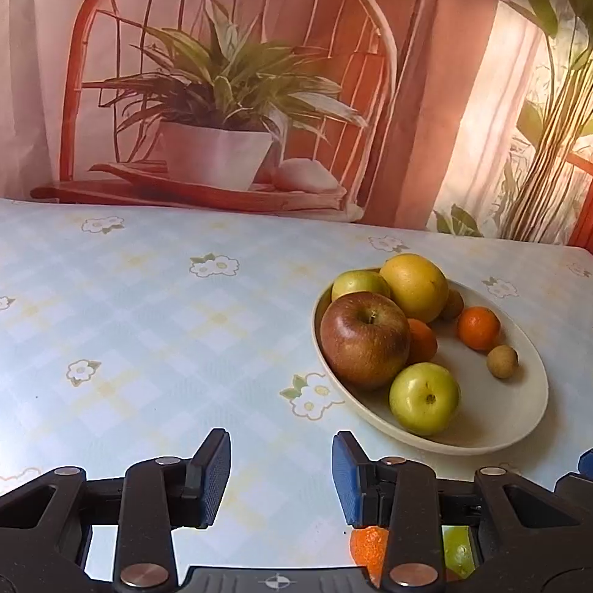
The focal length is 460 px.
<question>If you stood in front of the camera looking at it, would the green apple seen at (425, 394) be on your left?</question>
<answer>yes</answer>
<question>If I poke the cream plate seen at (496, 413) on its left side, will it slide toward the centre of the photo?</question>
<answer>no</answer>
